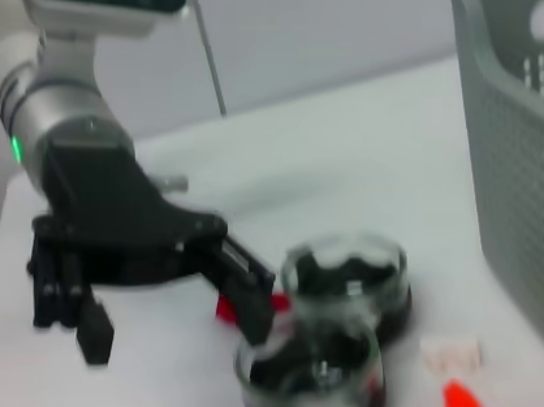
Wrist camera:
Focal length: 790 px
what is distance of the spot at pixel column 428, row 406 to the camera Answer: 0.422 metres from the camera.
How much depth separates the spot at pixel column 329, row 312 from the spot at pixel column 289, row 111? Answer: About 0.387 metres.
For the spot at pixel column 344, row 135 and the spot at pixel column 60, row 0, whose distance to the camera is larger? Answer: The spot at pixel column 344, row 135, I'd say.
What is the distance between the camera and the spot at pixel column 189, row 228? Answer: I'd estimate 0.354 metres.
What depth does the camera see the spot at pixel column 63, row 263 at? Answer: Roughly 0.339 metres.
